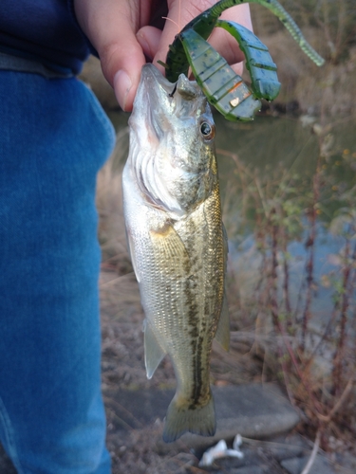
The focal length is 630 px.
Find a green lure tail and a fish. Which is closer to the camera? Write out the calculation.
Green lure tail: pixel (218, 80), depth ≈ 29.9 cm
Fish: pixel (177, 240), depth ≈ 37.1 cm
Compare the depths: 29.9 < 37.1
Closer to the camera: green lure tail
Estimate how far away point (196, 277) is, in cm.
37.8
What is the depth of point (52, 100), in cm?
38.9
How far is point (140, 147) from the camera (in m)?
0.36
